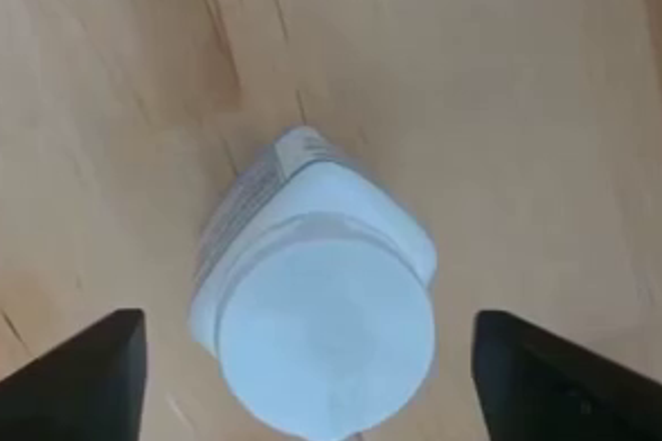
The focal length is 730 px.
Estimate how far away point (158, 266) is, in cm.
21.1
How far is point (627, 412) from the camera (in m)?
0.072
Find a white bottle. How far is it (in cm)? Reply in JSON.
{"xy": [314, 291], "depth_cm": 12.4}
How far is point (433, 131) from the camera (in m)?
0.203
